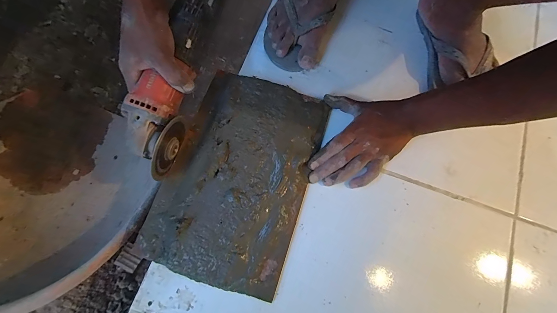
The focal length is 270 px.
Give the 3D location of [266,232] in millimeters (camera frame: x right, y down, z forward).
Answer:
(-17, 108, 379)

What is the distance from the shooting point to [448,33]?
1.450 ft

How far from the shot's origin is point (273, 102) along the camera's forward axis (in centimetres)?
43.5

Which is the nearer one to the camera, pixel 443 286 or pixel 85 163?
pixel 443 286

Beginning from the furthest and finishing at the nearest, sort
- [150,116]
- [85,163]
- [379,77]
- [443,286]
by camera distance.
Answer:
[85,163], [379,77], [443,286], [150,116]

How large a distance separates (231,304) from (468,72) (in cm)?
50.7

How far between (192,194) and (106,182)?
0.922ft

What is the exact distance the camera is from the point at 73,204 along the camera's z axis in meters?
0.545

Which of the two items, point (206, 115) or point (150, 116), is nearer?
point (150, 116)

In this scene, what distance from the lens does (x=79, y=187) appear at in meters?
0.553

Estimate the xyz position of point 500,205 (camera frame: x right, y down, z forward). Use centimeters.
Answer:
(35.1, 7.7, 42.1)

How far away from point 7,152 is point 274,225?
1.922ft

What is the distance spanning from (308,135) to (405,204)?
18.5cm

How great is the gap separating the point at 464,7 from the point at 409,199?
1.002ft

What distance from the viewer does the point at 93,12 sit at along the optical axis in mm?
694

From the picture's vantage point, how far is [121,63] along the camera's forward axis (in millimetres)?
363

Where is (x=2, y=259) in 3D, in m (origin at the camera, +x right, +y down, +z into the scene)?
(-0.510, 0.191, 0.492)

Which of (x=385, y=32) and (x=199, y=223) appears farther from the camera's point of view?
(x=385, y=32)

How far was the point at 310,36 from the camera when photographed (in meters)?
0.457

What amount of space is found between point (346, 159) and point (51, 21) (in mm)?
778

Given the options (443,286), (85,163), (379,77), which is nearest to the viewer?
(443,286)

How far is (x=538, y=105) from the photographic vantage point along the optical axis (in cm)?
28.4

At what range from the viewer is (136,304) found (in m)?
0.368
